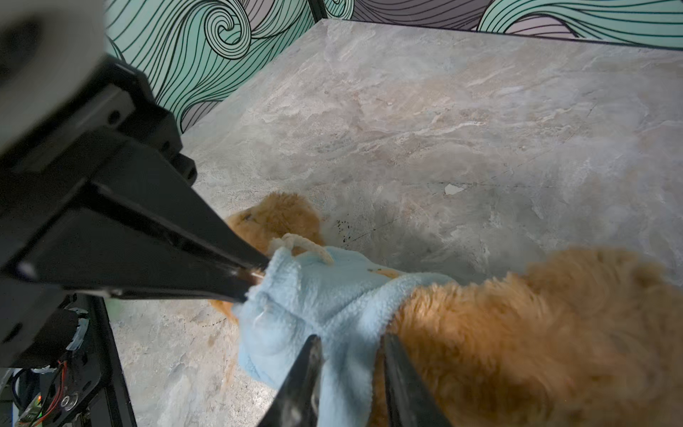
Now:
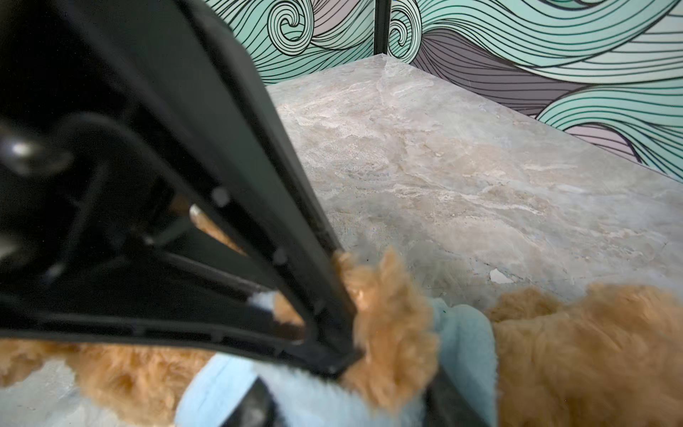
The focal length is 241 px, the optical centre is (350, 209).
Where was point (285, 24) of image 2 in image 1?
[222, 30]
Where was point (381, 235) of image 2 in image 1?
[355, 191]
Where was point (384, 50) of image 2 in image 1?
[323, 14]
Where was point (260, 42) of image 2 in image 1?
[207, 58]
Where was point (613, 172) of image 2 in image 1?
[547, 58]
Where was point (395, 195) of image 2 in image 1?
[360, 153]
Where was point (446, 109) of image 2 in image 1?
[391, 54]
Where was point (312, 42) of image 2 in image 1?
[252, 36]
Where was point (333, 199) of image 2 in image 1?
[310, 176]
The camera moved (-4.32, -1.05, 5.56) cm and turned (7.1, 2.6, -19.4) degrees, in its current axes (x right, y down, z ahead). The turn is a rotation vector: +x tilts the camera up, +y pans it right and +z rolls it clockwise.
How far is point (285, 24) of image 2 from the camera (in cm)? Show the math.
In image 1: (222, 30)
Lens distortion: small, but non-square pixels can throw off triangulation
Depth ≈ 54.1 cm
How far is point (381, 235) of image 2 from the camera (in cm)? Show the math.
In image 1: (355, 191)
Lens distortion: small
Corrected for the turn = (355, 191) rotated by (-7.1, -2.6, 19.4) degrees = (345, 221)
Shift in x = 345 - 381 = -36 px
Pixels from centre = 345 - 350 = -5 px
Depth = (focal length * move right - pixels from centre * move ahead) / shift = (241 * (-4.32) - (-5) * 5.56) / (-36) = (-1041.12 - (-27.8)) / (-36) = -1013.32 / (-36) = 28.1 cm
